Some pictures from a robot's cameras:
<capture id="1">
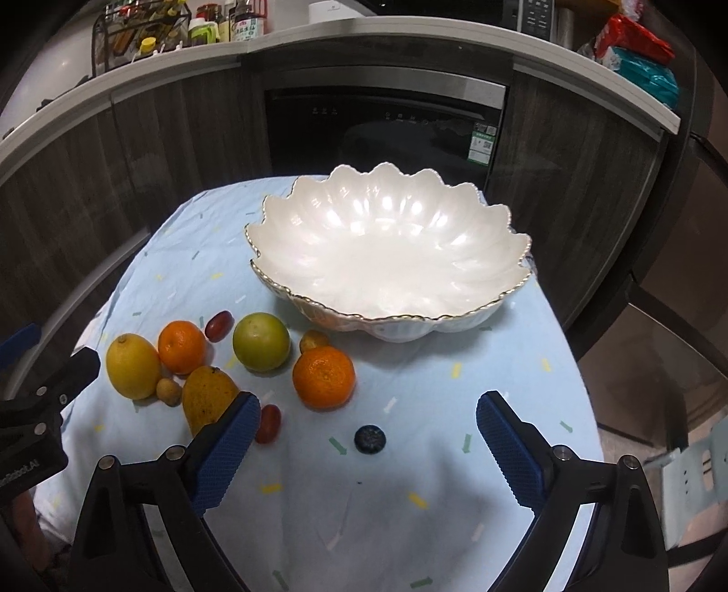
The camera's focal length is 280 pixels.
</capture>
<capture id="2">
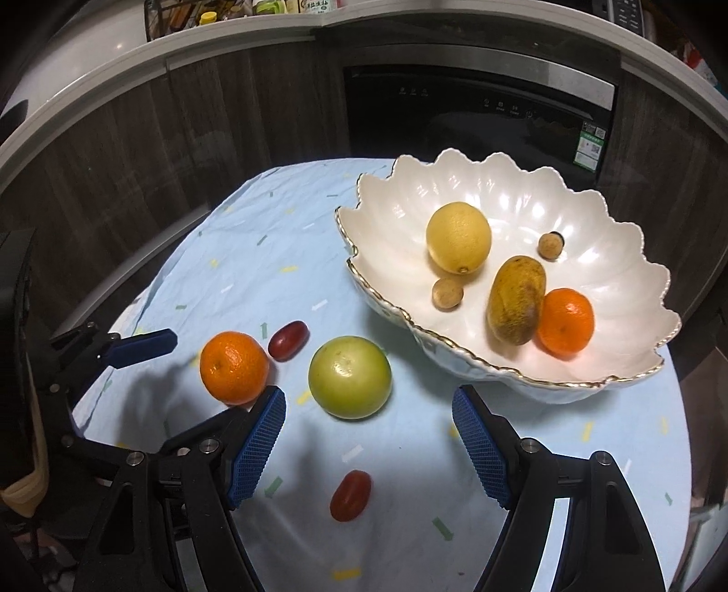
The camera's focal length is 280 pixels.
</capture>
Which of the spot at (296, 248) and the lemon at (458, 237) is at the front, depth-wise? lemon at (458, 237)
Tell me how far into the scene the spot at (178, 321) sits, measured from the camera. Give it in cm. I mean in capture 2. 21.3
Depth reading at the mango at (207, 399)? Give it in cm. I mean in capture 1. 16.3
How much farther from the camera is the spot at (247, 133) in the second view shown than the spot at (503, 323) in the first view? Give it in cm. 20.9
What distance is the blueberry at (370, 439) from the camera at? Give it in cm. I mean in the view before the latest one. 17.5
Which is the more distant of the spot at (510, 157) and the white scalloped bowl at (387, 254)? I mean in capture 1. spot at (510, 157)
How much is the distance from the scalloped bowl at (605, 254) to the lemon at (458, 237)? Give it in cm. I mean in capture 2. 16.8
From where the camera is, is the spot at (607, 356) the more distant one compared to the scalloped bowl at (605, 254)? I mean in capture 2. nope
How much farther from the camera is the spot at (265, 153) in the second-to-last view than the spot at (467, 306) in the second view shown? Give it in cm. 46.8
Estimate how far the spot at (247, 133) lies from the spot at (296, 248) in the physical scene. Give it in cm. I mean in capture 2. 42.1
